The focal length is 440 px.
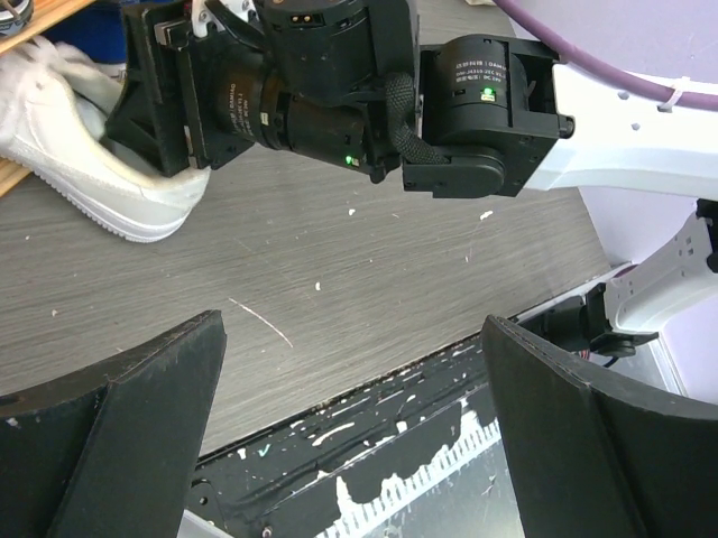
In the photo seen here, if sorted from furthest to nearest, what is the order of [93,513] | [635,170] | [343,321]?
1. [343,321]
2. [635,170]
3. [93,513]

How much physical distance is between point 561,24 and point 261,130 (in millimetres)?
815

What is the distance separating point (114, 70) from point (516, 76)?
35.1 centimetres

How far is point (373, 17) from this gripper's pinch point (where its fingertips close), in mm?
126

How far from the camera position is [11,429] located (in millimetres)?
56

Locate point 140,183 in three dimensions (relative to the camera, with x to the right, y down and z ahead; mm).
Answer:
(-161, -65, 321)

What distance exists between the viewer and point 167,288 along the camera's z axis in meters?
0.398

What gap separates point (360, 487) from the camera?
0.439 m

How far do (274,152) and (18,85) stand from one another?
0.244m

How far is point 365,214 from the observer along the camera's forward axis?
0.538 metres

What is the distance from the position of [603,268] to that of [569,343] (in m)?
0.253

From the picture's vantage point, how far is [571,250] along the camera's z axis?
0.751 metres

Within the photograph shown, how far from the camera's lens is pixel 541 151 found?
22.3 centimetres

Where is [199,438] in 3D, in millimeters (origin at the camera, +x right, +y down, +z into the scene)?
(-46, 48, 125)

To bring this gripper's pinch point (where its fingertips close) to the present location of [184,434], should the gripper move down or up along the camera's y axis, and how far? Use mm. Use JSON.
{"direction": "down", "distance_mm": 25}

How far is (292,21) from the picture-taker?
175mm

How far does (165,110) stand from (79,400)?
0.777 feet

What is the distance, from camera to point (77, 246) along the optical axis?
1.210 ft

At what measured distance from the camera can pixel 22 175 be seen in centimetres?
34.9

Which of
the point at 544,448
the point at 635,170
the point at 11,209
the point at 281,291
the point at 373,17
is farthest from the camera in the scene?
the point at 281,291

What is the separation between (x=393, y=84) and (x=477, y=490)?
47.7 centimetres

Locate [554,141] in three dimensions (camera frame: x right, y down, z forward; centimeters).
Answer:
(9.6, -6.4, 21.6)

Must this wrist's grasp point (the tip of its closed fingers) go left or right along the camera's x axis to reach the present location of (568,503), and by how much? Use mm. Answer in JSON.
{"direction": "right", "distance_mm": 45}

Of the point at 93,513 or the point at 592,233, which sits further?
the point at 592,233

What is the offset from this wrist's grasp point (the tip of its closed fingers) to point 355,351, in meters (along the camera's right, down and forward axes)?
(-0.003, 0.071, 0.331)

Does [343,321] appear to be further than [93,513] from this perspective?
Yes
